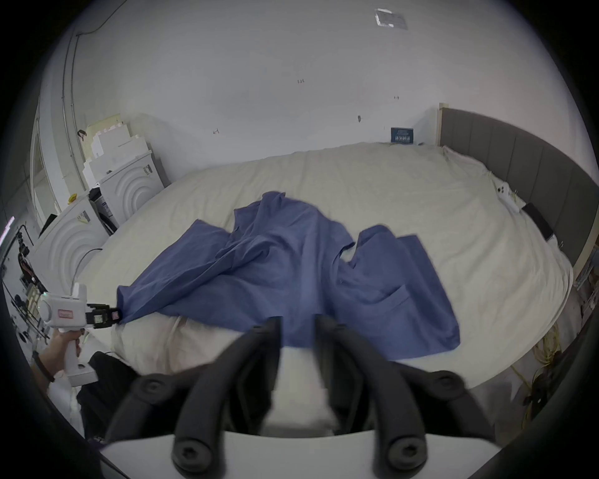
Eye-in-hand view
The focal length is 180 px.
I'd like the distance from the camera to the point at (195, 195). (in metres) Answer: 0.709 meters
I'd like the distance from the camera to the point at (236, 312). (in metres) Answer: 0.256 meters
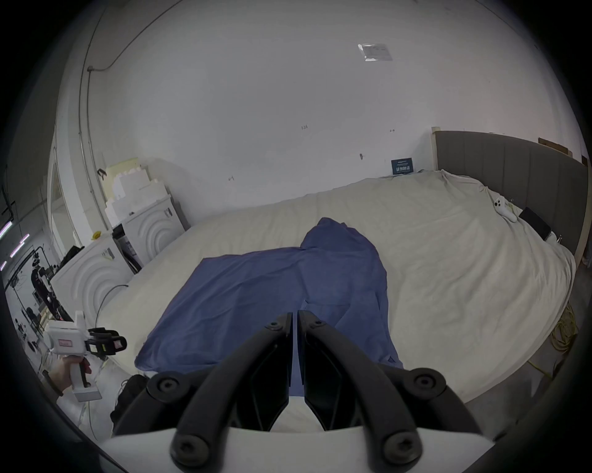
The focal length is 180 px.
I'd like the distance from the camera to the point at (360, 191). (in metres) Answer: 0.931 meters
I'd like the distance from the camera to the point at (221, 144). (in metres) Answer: 1.148 meters
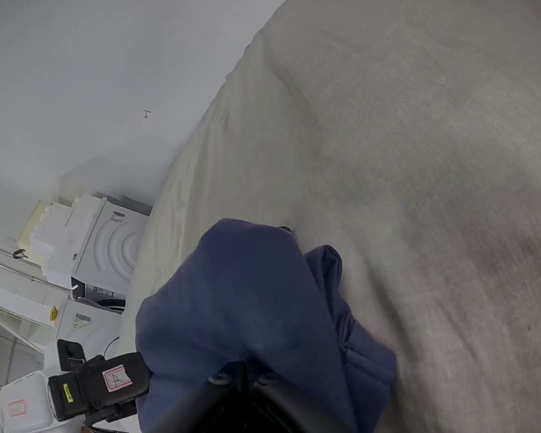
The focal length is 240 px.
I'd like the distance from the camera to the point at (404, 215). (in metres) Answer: 0.085 meters
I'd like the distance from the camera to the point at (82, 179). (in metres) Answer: 1.301 meters
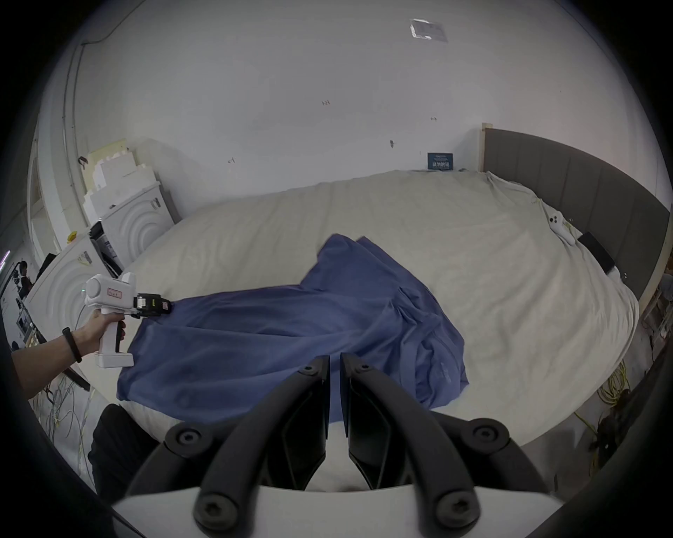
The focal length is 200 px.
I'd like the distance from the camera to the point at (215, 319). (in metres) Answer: 0.330 meters
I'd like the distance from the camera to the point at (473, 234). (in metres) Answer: 0.431 meters
